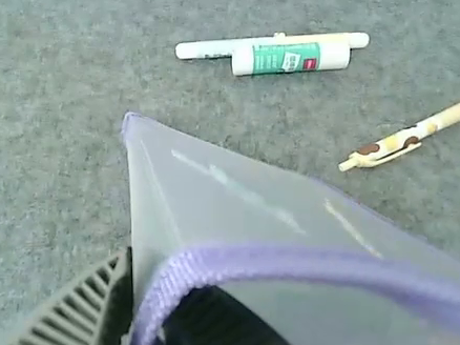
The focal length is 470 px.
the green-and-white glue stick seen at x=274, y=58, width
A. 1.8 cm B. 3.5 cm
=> A. 1.8 cm
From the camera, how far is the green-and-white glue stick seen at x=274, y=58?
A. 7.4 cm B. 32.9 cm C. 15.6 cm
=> B. 32.9 cm
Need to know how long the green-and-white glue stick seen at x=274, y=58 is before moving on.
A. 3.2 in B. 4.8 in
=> A. 3.2 in
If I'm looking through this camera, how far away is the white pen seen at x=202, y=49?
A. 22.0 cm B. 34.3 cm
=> B. 34.3 cm
